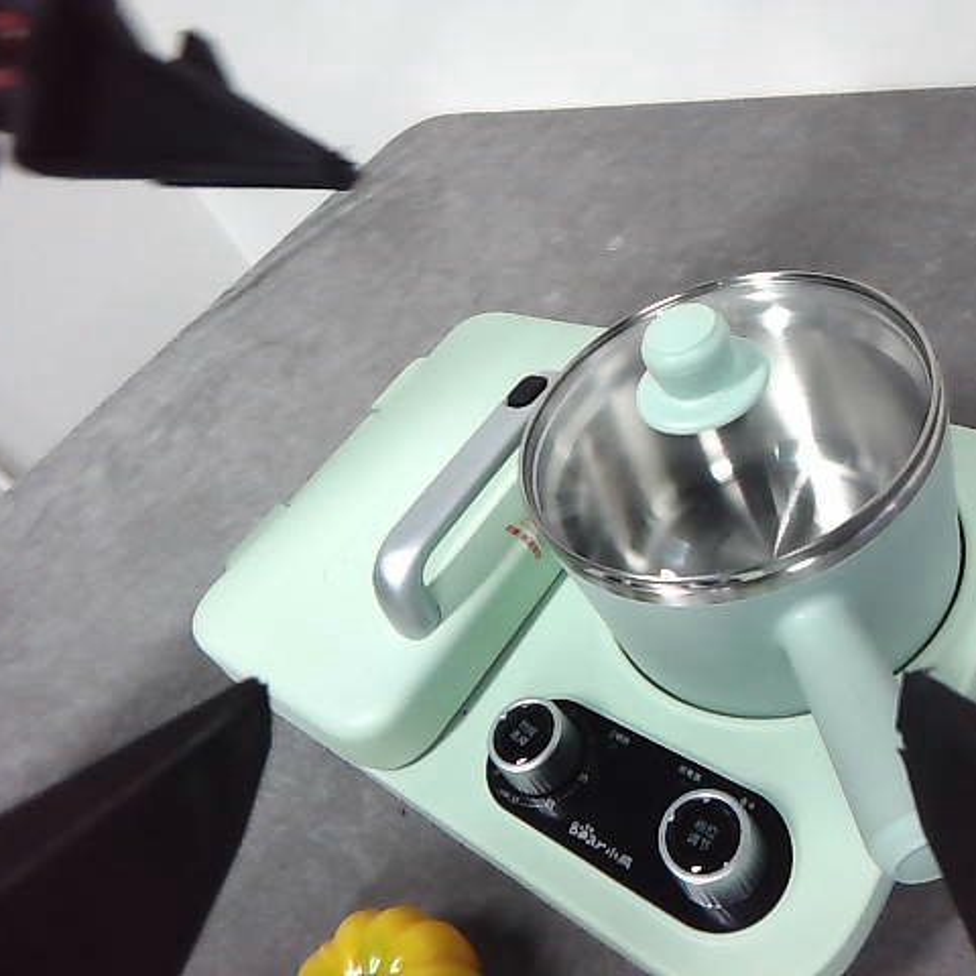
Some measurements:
closest to fingertips? the steamer at (771, 633) / the pumpkin at (389, 946) Answer: steamer
